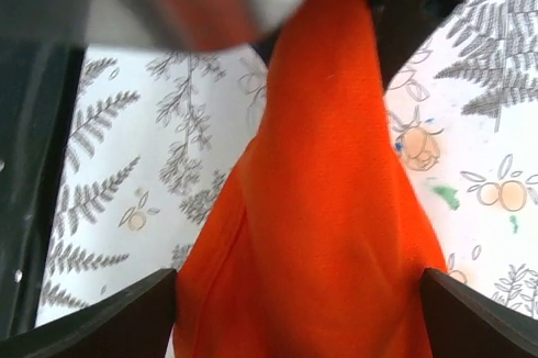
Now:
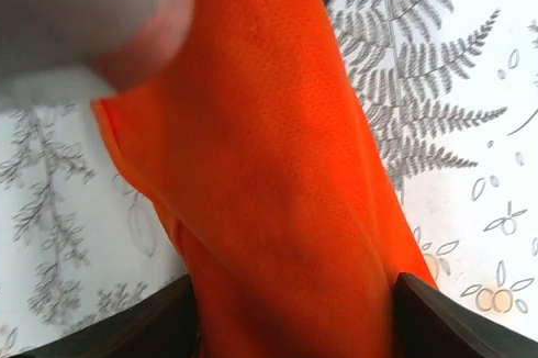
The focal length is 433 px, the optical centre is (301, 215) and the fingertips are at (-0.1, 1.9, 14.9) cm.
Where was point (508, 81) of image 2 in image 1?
out of view
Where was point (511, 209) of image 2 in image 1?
out of view
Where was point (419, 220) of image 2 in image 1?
[512, 148]
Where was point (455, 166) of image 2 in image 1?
out of view
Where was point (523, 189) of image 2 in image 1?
out of view
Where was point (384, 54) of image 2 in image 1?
out of view
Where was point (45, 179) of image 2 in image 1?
[186, 75]
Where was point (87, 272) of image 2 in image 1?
[208, 154]
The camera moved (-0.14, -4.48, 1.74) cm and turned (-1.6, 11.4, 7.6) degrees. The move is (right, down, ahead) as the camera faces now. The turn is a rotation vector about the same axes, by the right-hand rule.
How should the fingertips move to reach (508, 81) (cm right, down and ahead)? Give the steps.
In image 1: out of view, so can't triangulate
Depth by eye ~ 18.4 cm
Right of the camera = (x - centre x) * depth / focal length = (508 - 301) * 18.4 / 433 = 8.8 cm
Down from the camera = (y - centre y) * depth / focal length = (81 - 215) * 18.4 / 433 = -5.7 cm
Offset = (right, down, depth) - fingertips = (8.8, -5.7, 18.4) - (-0.1, 1.9, 14.9) = (8.9, -7.6, 3.5) cm
Between the fingers? no
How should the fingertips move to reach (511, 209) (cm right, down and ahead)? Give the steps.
In image 1: out of view, so can't triangulate
Depth by eye ~ 18.3 cm
Right of the camera = (x - centre x) * depth / focal length = (511 - 301) * 18.3 / 433 = 8.9 cm
Down from the camera = (y - centre y) * depth / focal length = (209 - 215) * 18.3 / 433 = -0.3 cm
Offset = (right, down, depth) - fingertips = (8.9, -0.3, 18.3) - (-0.1, 1.9, 14.9) = (9.0, -2.2, 3.4) cm
Between the fingers? no
